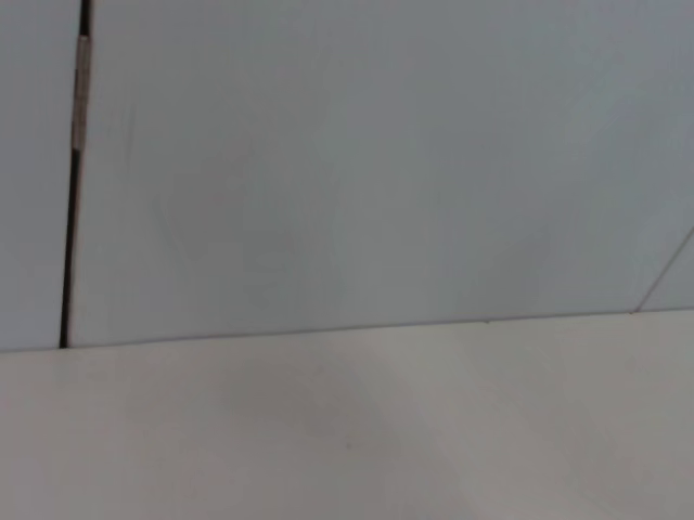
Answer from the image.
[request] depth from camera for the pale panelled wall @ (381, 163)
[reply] About 306 mm.
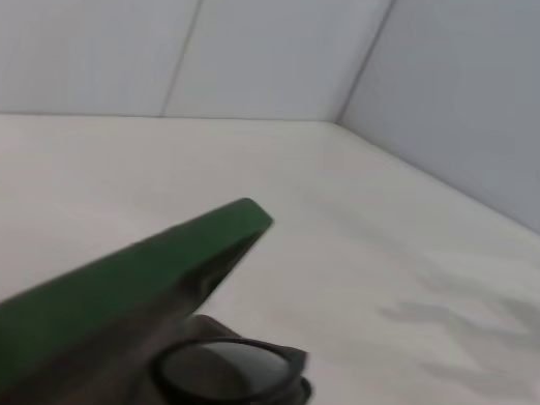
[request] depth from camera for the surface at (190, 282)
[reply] About 249 mm.
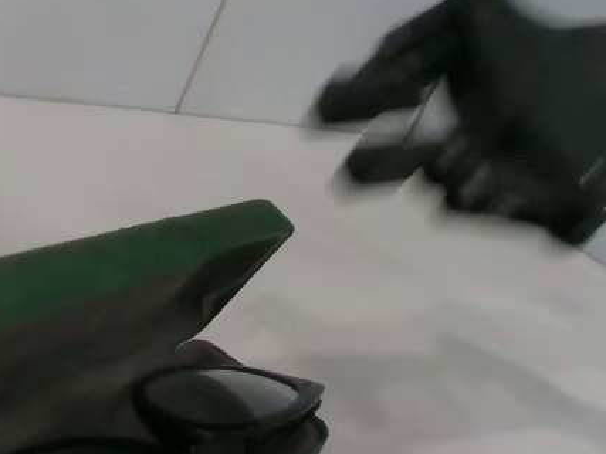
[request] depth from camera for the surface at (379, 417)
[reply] About 378 mm.
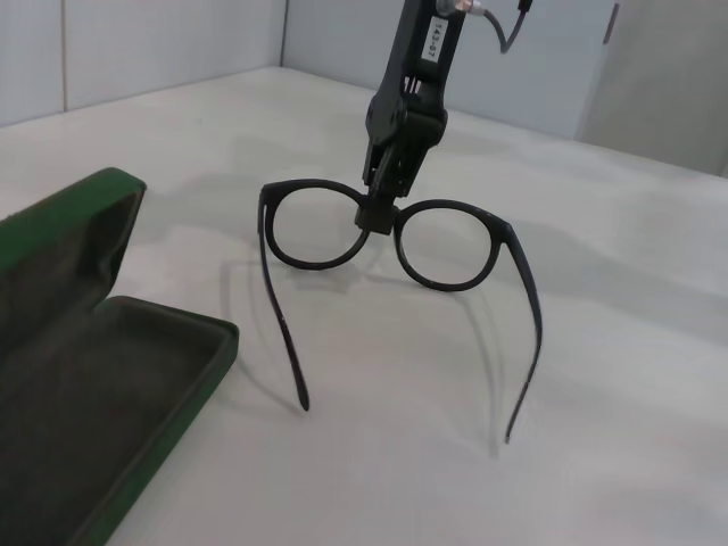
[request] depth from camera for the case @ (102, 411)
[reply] About 261 mm.
